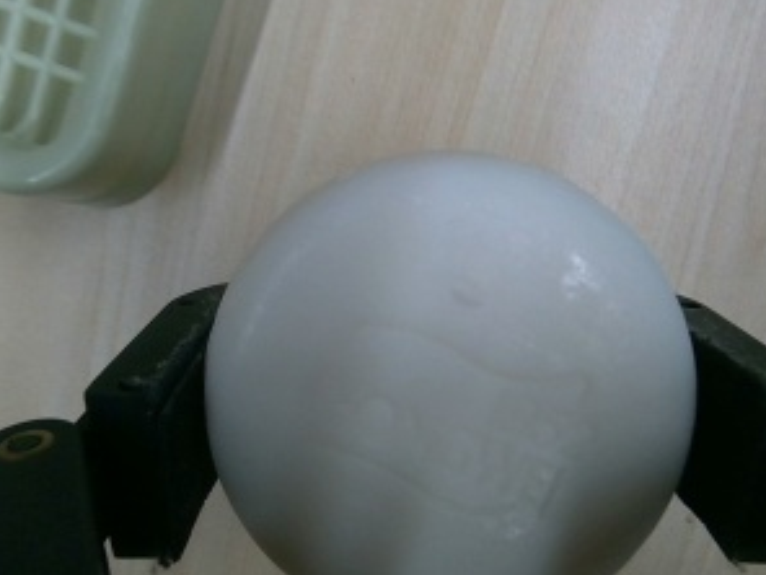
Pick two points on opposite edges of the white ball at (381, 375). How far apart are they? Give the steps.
Physical span: about 6.2 cm
Edge pixels: (208, 375), (692, 375)
Apparent span = 692 - 208 = 484 px
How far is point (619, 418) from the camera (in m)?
0.066
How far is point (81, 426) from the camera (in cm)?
6.9
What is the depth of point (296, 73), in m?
0.136
